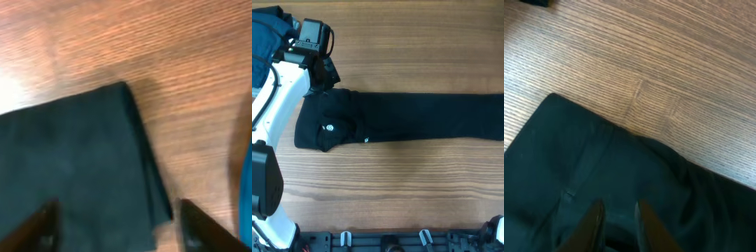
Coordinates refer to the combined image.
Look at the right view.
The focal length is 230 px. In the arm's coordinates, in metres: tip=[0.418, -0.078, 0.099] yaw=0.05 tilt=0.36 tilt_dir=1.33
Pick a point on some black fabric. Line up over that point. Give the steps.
Black fabric: pixel (607, 163)
Spot straight below the gripper: (608, 154)
Gap right in the image: about -0.001 m
Gap up in the image: about -0.009 m
Image right, in the arm's axes = (cos(yaw), sin(yaw)) = (cos(0.05), sin(0.05)) = (0.999, 0.050)
Image up, in the arm's axes = (-sin(yaw), cos(yaw)) = (-0.050, 0.999)
Move = gap right * image right + gap up * image up = -0.001 * (0.999, 0.050) + (-0.009) * (-0.050, 0.999) = (-0.001, -0.009) m
Goal = tip + move = (0.418, -0.078) + (-0.001, -0.009) = (0.417, -0.087) m
Length of the move = sqrt((-0.001)^2 + (-0.009)^2) = 0.009 m
Lined up already (within 0.02 m)? 0.009 < 0.02, so yes
